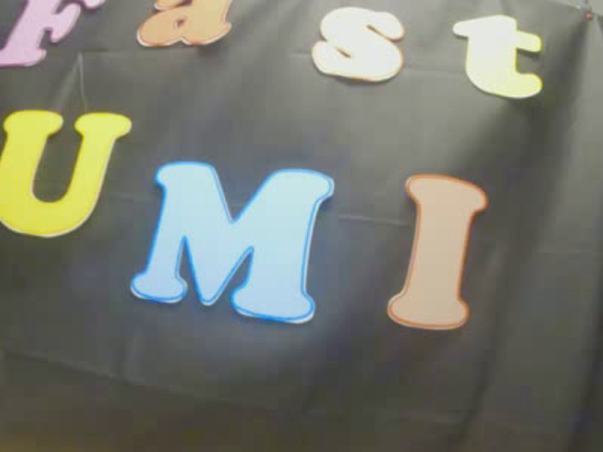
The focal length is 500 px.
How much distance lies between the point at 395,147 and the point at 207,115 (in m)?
0.372

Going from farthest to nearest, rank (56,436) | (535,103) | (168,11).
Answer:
(168,11) → (535,103) → (56,436)

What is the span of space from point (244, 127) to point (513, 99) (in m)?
0.553

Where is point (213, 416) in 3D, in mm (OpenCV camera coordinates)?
(-155, 371, 764)

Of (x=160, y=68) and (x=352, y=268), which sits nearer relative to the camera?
(x=352, y=268)

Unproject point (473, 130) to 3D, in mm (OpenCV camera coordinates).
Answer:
(335, -220, 892)

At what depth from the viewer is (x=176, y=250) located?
2.790ft

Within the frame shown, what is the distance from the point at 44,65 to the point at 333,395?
1.065 metres

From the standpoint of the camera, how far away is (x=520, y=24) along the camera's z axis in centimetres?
97.4

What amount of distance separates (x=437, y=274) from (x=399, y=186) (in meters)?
0.193

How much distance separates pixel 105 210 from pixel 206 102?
1.039ft

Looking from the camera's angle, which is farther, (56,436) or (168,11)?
(168,11)

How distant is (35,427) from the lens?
0.763 meters

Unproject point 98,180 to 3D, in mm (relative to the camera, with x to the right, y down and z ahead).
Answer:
(-403, -113, 903)

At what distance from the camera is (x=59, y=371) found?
0.795 meters

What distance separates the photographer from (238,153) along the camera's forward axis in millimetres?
901

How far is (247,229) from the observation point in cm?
85.3

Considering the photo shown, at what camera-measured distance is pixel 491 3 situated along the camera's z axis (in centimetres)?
99.9

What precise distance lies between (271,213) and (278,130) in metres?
0.191

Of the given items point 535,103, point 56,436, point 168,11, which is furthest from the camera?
point 168,11

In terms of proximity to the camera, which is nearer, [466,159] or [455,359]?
[455,359]

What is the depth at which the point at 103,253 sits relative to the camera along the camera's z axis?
85.8 cm

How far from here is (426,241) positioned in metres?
0.836
